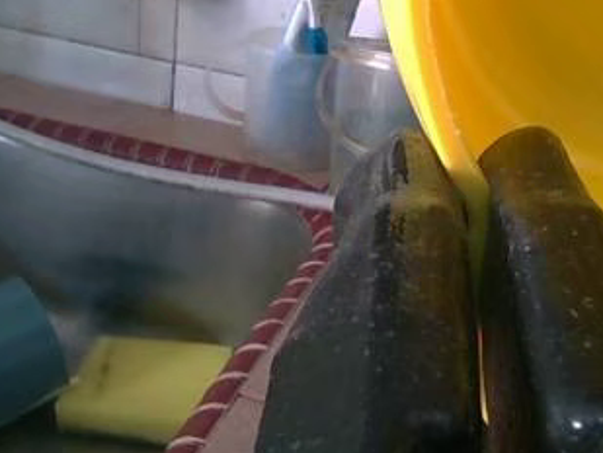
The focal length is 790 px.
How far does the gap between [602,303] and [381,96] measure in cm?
34.9

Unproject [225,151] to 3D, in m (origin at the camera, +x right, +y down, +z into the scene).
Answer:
(-0.048, -0.049, 0.514)

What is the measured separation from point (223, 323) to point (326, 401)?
0.462 meters

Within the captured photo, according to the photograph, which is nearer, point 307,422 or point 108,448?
point 307,422

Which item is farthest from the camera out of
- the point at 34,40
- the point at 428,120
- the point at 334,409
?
the point at 34,40

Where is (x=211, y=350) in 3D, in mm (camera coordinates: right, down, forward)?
(-55, 76, 520)

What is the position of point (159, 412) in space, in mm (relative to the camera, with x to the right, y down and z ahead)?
(-81, 106, 487)

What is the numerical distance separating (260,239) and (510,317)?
0.409 meters

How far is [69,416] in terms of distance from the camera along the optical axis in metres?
0.490

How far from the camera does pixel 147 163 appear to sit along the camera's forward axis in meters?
0.499

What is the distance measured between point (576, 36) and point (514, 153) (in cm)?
6.0

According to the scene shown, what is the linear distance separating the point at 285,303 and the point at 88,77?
0.302 metres

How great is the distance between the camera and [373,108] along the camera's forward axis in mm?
405

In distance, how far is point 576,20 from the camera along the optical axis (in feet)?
0.433

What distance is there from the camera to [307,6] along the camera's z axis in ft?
1.413

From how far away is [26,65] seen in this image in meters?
0.601

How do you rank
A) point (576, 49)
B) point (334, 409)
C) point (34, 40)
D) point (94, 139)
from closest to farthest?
point (334, 409) → point (576, 49) → point (94, 139) → point (34, 40)

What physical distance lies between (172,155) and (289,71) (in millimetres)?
96

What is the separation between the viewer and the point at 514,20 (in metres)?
0.126

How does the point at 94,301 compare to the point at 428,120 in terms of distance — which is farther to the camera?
the point at 94,301

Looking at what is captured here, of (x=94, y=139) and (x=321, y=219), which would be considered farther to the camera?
(x=94, y=139)

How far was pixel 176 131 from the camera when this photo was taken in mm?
539

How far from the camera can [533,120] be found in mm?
130
